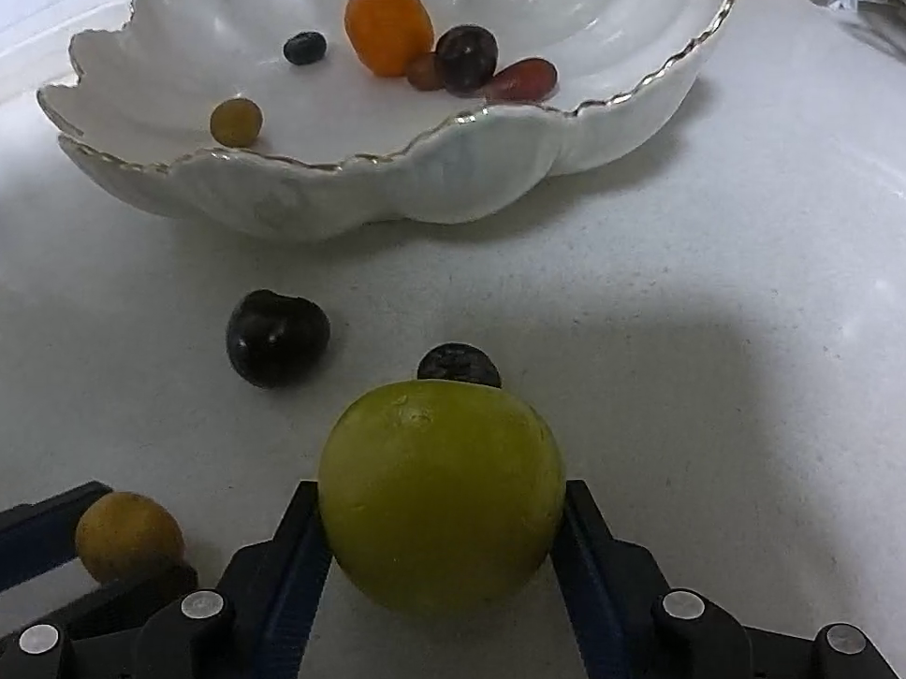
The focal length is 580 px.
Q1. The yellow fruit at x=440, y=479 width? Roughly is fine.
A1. In reality, the yellow fruit at x=440, y=479 is 4cm wide.

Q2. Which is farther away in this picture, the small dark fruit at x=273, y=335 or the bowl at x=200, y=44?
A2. Comparing the bowl at x=200, y=44 and the small dark fruit at x=273, y=335, the more distant object is the bowl.

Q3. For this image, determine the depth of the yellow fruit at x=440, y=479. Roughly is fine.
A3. The z-distance from the camera to the yellow fruit at x=440, y=479 is 9cm.

